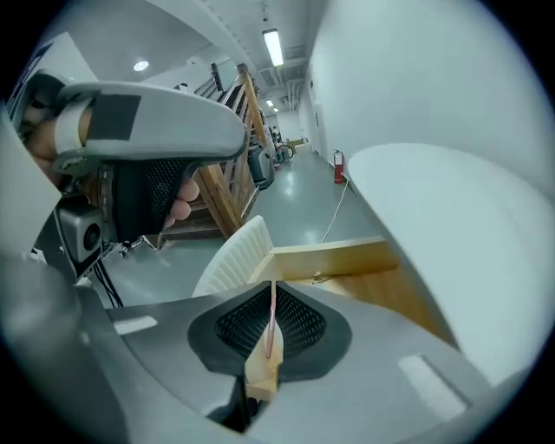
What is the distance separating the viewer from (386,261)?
0.211 m

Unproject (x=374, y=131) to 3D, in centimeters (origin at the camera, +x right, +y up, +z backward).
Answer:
(75.7, 65.6, -74.4)

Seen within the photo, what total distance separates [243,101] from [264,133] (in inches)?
28.92

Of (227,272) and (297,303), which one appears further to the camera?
(227,272)

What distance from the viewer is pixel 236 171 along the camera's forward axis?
1.421 metres

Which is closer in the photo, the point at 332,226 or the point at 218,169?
the point at 218,169

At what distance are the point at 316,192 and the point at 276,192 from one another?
622 mm

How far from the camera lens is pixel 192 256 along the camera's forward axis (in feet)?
4.108

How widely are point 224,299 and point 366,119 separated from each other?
1.358 meters

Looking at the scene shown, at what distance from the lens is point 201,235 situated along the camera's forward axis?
1364 mm

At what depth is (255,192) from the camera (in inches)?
75.28

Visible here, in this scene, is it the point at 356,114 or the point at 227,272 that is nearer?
the point at 227,272

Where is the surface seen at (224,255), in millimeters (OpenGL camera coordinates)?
(-66, -50, -164)

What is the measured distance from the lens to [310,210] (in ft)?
4.603

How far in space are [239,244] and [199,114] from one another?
16.6cm

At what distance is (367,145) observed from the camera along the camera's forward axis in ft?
2.966

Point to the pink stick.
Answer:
[272,317]

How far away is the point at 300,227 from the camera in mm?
1235
